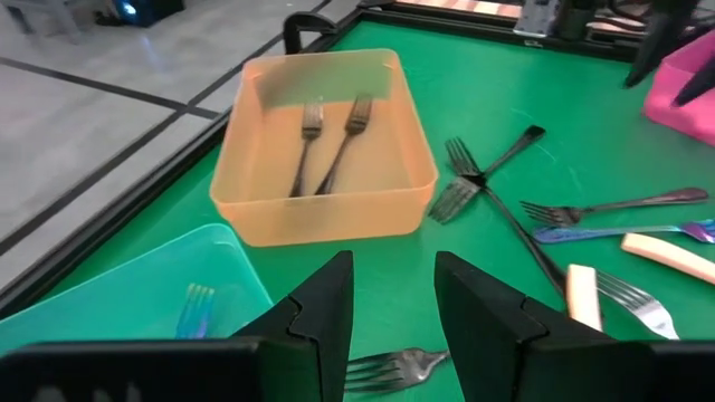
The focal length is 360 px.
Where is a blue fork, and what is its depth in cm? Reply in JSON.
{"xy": [196, 307], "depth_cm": 28.0}
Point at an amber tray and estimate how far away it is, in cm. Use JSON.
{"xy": [325, 146], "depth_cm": 42.7}
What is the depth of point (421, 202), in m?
0.30
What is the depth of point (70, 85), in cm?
223.7
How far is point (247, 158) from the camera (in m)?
0.39
